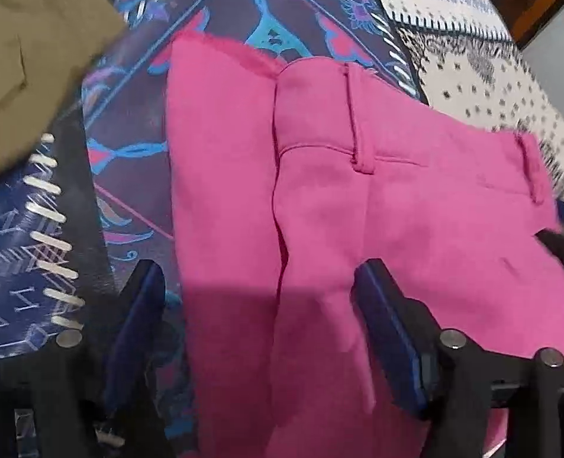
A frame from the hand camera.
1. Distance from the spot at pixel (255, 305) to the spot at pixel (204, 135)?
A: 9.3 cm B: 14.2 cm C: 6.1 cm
C
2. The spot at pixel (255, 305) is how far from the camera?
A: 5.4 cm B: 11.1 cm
B
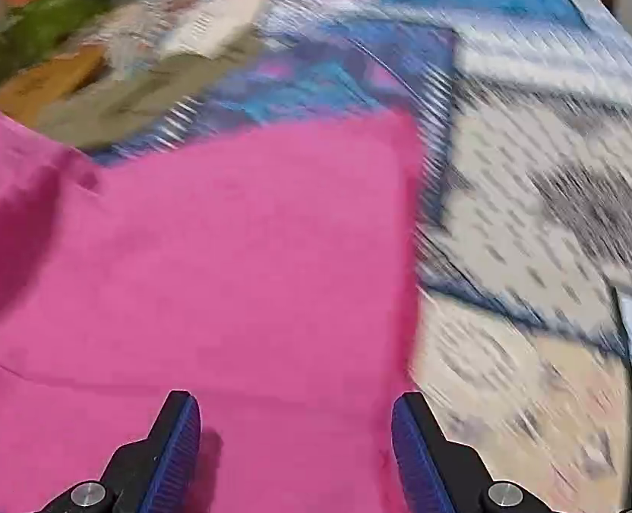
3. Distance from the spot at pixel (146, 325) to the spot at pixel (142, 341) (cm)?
0.7 cm
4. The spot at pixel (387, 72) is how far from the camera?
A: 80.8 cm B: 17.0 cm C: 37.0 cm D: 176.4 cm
C
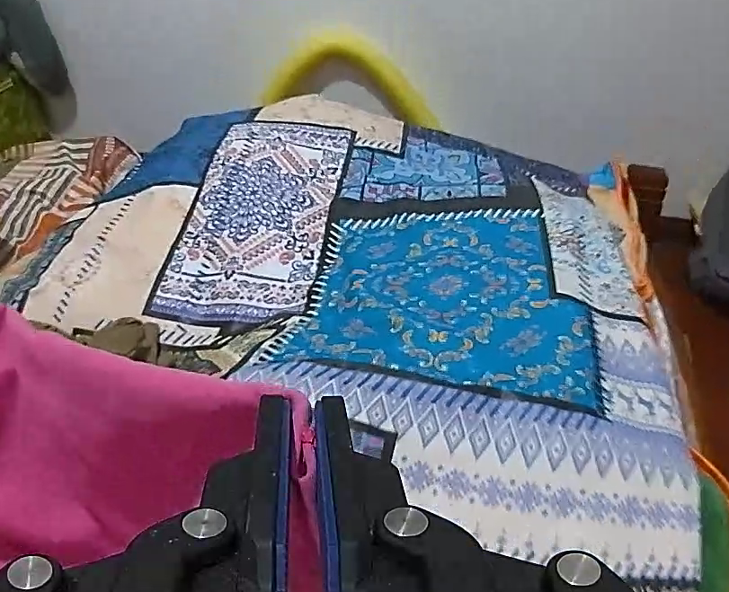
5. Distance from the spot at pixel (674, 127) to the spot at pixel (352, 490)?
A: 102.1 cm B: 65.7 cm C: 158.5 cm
C
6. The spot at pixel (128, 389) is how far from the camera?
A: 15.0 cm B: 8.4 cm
A
